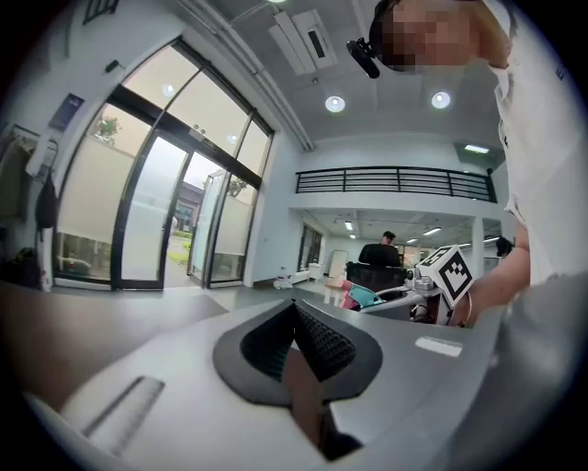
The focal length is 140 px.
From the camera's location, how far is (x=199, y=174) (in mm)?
2258

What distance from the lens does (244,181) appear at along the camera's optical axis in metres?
2.968

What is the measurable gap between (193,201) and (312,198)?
3021 millimetres

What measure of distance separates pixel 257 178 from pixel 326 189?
77.09 inches

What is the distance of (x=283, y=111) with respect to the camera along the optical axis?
3049 millimetres

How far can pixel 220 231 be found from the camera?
2564mm

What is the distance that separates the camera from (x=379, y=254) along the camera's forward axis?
1011 mm

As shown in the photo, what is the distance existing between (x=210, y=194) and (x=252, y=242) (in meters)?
1.392

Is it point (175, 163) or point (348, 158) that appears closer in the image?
point (175, 163)

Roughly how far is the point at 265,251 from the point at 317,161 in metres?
3.269

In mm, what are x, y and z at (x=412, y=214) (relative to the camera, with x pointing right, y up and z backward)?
(3206, 460, -3058)

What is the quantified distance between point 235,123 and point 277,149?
1.297 m

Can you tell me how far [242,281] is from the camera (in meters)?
3.087

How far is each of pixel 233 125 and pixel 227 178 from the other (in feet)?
4.117

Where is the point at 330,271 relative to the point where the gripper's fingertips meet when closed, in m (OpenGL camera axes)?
(1.694, -1.823, -6.146)

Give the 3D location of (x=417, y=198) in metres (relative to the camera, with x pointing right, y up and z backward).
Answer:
(3.029, 0.825, -2.693)

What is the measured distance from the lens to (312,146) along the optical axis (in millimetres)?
4322

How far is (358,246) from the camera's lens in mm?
6040

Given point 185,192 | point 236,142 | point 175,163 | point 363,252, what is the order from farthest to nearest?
1. point 236,142
2. point 185,192
3. point 175,163
4. point 363,252

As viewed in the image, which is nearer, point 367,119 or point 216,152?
point 216,152

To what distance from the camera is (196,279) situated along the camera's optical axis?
2374mm

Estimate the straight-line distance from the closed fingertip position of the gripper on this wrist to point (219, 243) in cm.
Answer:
285.7

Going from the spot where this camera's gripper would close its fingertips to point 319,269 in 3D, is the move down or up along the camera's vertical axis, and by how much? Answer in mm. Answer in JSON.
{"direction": "down", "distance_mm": 1557}

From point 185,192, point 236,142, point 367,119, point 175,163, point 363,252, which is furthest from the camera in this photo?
point 367,119

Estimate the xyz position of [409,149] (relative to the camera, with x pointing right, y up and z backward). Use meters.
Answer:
(3.307, 2.366, -2.947)

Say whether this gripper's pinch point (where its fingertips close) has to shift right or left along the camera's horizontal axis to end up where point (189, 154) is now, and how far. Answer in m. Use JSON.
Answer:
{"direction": "left", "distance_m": 1.751}

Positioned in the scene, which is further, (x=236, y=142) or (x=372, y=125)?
(x=372, y=125)
